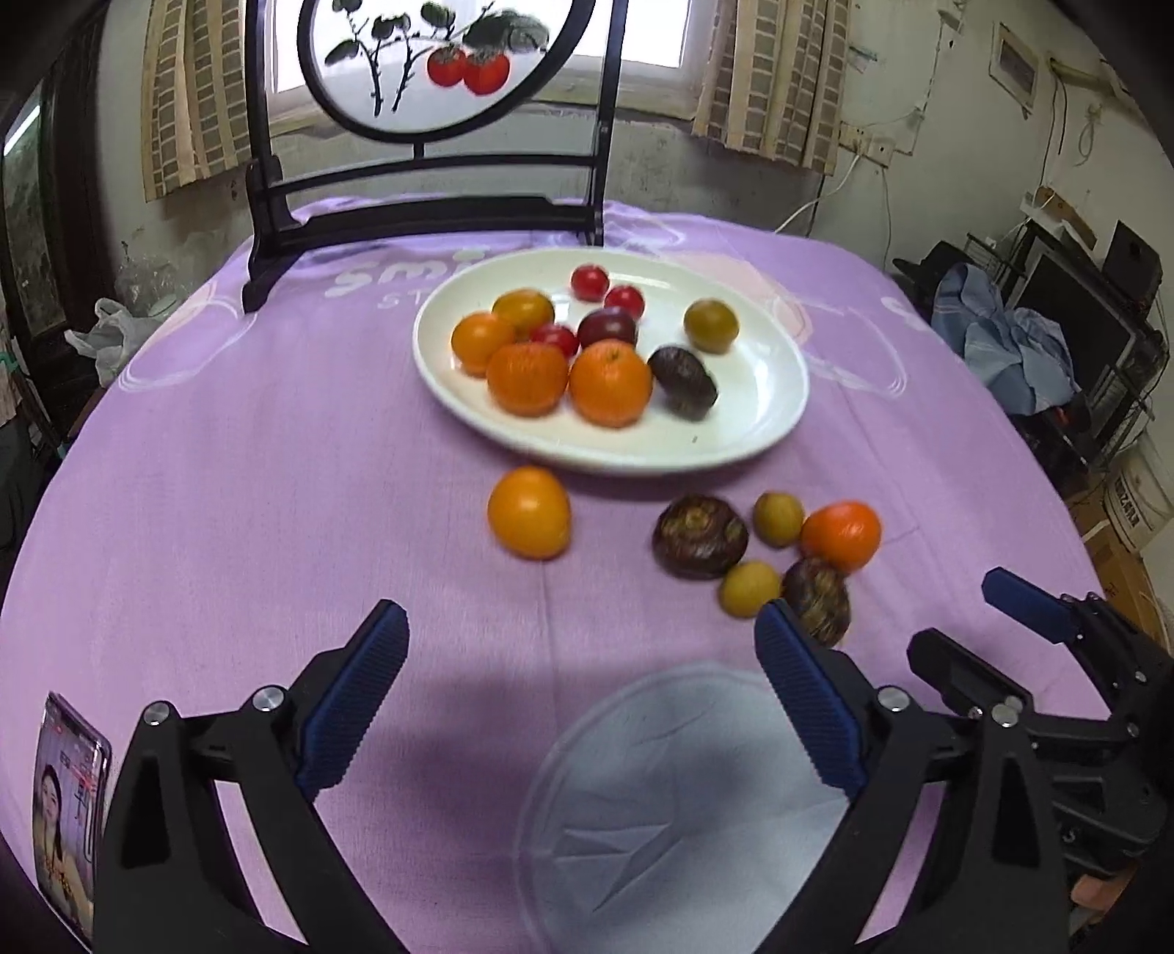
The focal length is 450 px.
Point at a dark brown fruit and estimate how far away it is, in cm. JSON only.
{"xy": [698, 538], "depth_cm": 18.8}
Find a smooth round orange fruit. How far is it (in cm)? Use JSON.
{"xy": [527, 376], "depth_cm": 22.5}
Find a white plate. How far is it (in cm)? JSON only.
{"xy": [764, 385], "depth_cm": 28.2}
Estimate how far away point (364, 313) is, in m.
0.309
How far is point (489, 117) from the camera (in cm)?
28.1
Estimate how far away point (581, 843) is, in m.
0.124
